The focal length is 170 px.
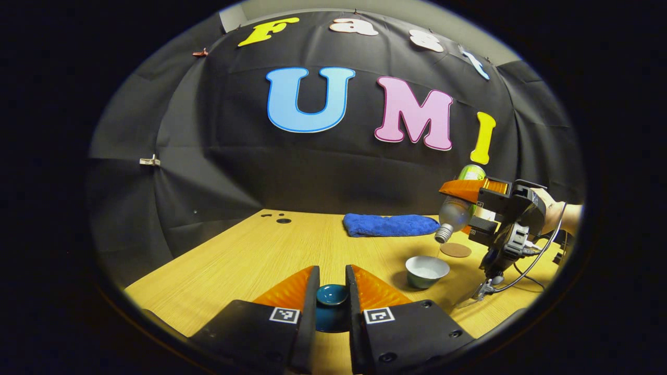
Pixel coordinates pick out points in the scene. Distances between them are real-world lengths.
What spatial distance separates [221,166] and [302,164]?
346mm

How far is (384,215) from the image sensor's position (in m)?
0.703

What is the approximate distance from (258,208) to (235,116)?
0.456m

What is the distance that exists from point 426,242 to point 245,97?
0.866 metres

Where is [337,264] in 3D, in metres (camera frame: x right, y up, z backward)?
(0.012, -0.178, -0.324)

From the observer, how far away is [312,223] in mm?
591

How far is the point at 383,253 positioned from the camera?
37.8cm

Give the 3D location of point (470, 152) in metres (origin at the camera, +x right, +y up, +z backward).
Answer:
(0.680, 0.211, -0.589)

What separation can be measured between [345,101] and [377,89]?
0.482ft

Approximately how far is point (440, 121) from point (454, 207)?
0.554 meters

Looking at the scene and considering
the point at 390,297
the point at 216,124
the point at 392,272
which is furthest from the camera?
the point at 216,124

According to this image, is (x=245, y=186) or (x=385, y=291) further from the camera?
(x=245, y=186)

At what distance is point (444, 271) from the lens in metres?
0.202

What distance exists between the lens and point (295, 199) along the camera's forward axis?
0.677 meters

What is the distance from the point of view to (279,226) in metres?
0.530

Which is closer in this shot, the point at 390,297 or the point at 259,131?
the point at 390,297

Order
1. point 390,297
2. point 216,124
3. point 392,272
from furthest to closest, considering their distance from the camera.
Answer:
point 216,124 → point 392,272 → point 390,297

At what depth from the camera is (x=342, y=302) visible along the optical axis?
0.301 ft

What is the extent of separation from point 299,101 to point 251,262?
0.589 meters

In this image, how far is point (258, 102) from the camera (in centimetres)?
50.7

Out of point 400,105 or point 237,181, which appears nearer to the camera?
point 400,105

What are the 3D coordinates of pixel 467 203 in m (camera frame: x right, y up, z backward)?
(0.232, -0.026, -0.216)
